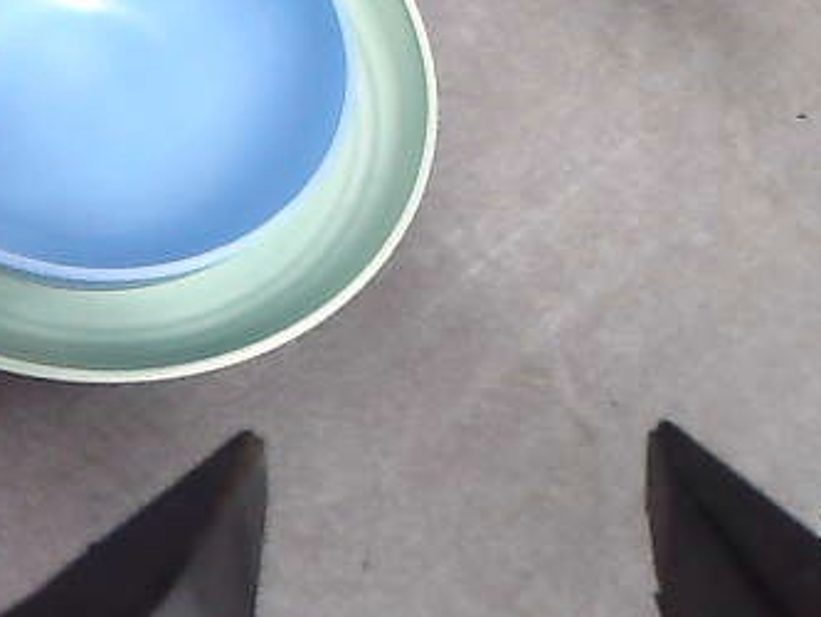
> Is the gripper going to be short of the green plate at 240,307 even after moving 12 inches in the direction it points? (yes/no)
no
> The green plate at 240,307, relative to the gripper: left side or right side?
left
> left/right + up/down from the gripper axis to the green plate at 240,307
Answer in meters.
0.064 meters to the left and 0.072 meters down
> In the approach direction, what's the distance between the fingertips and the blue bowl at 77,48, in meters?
0.235 meters
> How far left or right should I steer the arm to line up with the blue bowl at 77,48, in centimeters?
11.9 centimeters to the left
